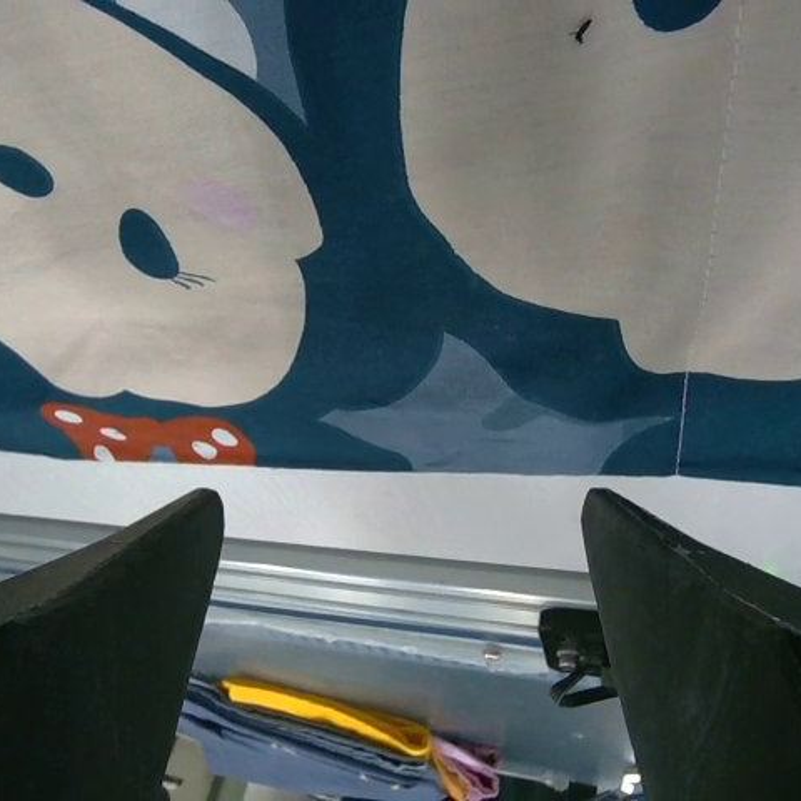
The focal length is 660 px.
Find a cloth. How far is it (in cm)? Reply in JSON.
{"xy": [392, 733], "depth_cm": 55.7}
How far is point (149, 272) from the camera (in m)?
0.16
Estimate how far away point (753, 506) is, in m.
0.20
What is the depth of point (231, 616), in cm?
41.1
